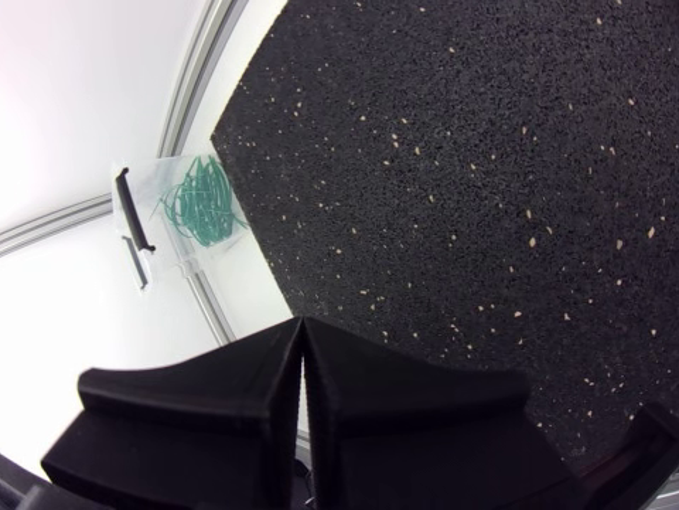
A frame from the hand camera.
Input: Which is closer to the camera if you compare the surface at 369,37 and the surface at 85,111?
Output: The surface at 369,37
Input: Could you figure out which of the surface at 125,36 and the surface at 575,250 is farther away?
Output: The surface at 125,36
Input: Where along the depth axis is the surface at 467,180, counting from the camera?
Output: Approx. 214 millimetres
